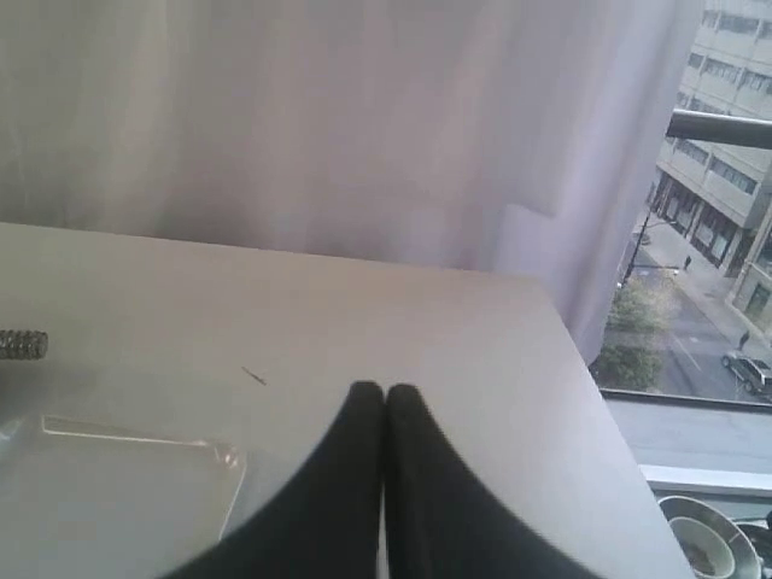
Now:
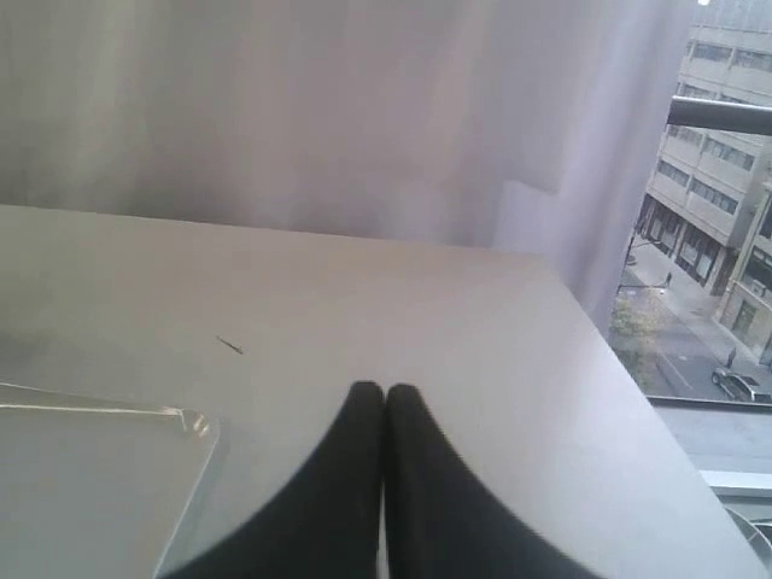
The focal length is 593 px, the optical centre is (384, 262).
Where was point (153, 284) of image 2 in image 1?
[184, 312]
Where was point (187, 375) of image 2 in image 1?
[216, 407]
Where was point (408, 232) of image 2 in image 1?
[416, 248]
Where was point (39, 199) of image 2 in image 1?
[78, 220]
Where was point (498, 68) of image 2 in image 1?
[500, 100]
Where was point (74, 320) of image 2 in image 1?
[117, 351]
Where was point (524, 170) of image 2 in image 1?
[525, 193]
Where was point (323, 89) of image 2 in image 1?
[336, 121]
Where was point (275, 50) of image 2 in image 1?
[291, 86]
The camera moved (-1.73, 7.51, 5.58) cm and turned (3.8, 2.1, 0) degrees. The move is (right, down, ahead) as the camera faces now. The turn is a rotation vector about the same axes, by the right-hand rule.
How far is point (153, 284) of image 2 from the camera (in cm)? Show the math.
In image 1: (184, 312)
Lens distortion: small
Corrected for the turn = (184, 312) rotated by (-3.8, -2.1, 0) degrees = (158, 353)
Shift in y = 353 − 284 = 69 px
Pixels from centre = 353 − 262 = 91 px
Depth = (focal length × move down − pixels from centre × move ahead) / shift = (593 × 7.51 − 91 × 5.58) / 69 = (4453.43 − 507.78) / 69 = 3945.65 / 69 = 57.2 cm
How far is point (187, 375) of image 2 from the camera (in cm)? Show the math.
In image 1: (216, 407)
Lens distortion: small
Corrected for the turn = (216, 407) rotated by (-3.8, -2.1, 0) degrees = (189, 451)
Shift in y = 451 − 375 = 76 px
Pixels from centre = 451 − 262 = 189 px
Depth = (focal length × move down − pixels from centre × move ahead) / shift = (593 × 7.51 − 189 × 5.58) / 76 = (4453.43 − 1054.62) / 76 = 3398.81 / 76 = 44.7 cm
